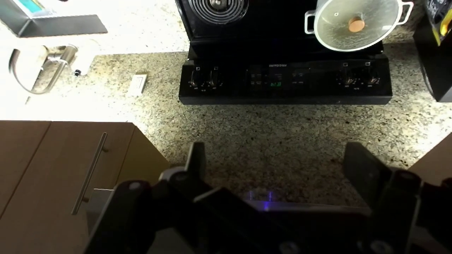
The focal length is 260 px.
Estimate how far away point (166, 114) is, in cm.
106.8
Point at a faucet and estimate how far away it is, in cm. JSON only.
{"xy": [70, 53], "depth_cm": 124.8}
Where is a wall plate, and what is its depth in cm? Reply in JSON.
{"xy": [137, 84], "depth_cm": 116.3}
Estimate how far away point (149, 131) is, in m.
1.04
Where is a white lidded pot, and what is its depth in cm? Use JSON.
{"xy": [353, 26], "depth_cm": 85.9}
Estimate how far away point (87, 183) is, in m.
0.62
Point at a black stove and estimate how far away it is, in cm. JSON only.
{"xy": [282, 84], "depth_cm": 94.5}
